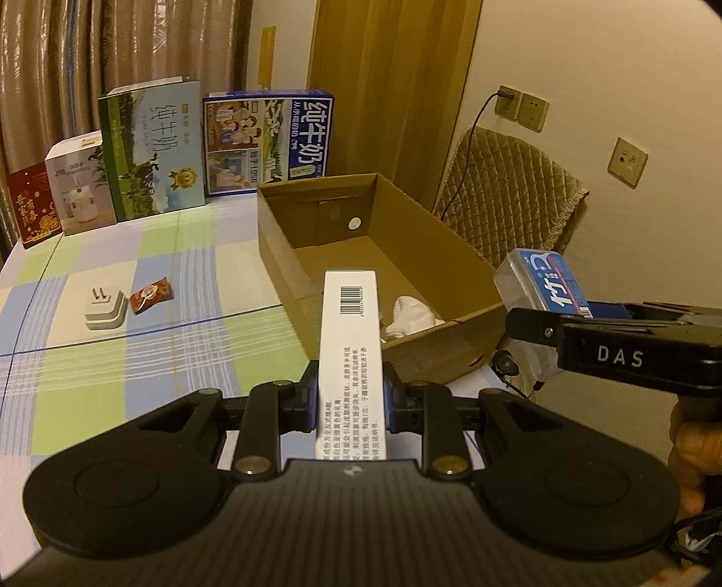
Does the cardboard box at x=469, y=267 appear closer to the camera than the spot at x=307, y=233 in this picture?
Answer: Yes.
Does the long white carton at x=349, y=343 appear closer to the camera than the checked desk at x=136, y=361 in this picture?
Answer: Yes.
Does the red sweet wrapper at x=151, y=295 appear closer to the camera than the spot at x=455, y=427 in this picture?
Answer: No.
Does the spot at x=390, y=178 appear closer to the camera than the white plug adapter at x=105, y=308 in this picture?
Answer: No.
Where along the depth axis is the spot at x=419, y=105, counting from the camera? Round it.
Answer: Maybe 34 inches.
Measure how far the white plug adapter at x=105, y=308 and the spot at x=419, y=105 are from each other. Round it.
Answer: Straight line: 35 inches.
